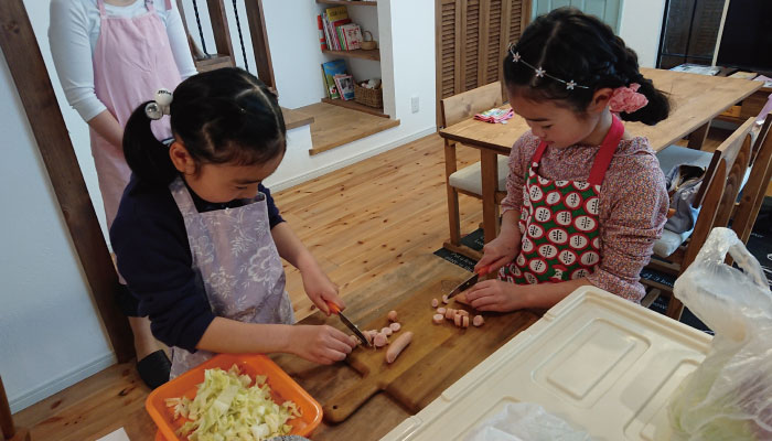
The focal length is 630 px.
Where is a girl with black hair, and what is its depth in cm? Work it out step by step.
Pixel: (216, 227)
Opposite edges: (183, 82), (245, 351)
Apparent size = √((245 - 183)² + (351 - 82)²) = 276 px
Actual size ≈ 47.5 cm
Distance = focal length · actual size / apparent size = 630 · 47.5 / 276 = 108.4 cm
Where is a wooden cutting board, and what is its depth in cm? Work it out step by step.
Pixel: (422, 353)
Opposite edges: (323, 406), (528, 311)
Apparent size = √((528 - 323)² + (406 - 311)²) = 226 px
Actual size ≈ 38.9 cm
Distance = focal length · actual size / apparent size = 630 · 38.9 / 226 = 108.4 cm
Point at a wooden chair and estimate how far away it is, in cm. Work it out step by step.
Pixel: (707, 216)
Opposite edges: (647, 307), (751, 119)
Apparent size = √((751 - 647)² + (307 - 119)²) = 215 px
Actual size ≈ 60.4 cm
Distance = focal length · actual size / apparent size = 630 · 60.4 / 215 = 177.0 cm
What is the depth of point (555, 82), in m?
1.126
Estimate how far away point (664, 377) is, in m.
0.911
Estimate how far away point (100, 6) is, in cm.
168.3
